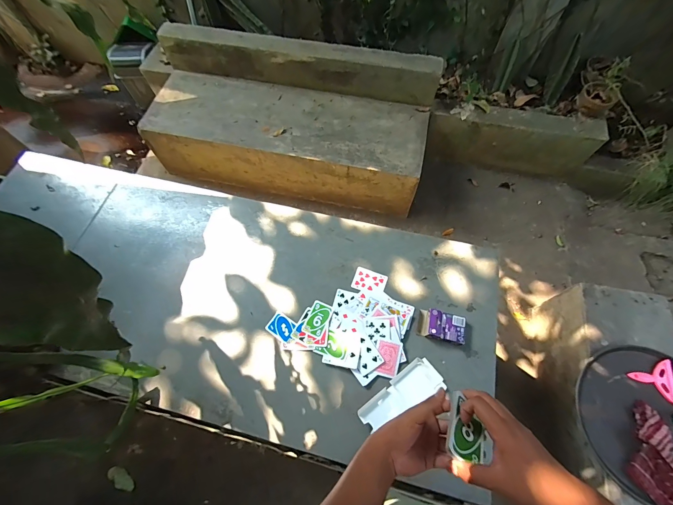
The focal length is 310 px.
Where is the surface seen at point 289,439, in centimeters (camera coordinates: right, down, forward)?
(-10.5, 41.8, 70.0)

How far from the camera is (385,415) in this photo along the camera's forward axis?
70.1cm

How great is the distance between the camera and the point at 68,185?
1008 millimetres

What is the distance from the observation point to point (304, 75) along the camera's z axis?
150.7cm

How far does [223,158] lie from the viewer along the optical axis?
5.196 ft

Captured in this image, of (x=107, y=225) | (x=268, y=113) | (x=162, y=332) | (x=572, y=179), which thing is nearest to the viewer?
(x=162, y=332)

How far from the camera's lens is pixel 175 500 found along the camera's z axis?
1172mm

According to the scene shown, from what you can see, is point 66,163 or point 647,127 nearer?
point 66,163

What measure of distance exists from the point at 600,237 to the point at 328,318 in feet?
5.603

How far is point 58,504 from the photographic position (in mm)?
1173

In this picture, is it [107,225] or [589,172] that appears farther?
[589,172]

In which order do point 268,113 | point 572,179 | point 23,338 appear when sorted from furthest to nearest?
point 572,179, point 268,113, point 23,338

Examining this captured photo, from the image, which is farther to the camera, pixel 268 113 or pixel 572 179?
pixel 572 179

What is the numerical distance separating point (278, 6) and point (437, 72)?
3.119 feet

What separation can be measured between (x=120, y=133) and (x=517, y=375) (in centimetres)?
273.3

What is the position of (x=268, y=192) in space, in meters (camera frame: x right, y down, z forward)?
(-0.387, -0.342, 1.790)

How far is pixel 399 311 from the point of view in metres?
0.799

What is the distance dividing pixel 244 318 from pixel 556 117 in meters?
1.715

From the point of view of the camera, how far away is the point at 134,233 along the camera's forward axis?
936 millimetres

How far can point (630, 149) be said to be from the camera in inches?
62.55

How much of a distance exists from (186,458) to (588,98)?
236.0cm

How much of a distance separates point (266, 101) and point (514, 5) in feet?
3.839

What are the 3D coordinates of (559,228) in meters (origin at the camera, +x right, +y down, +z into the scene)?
(1.186, -0.130, 1.658)
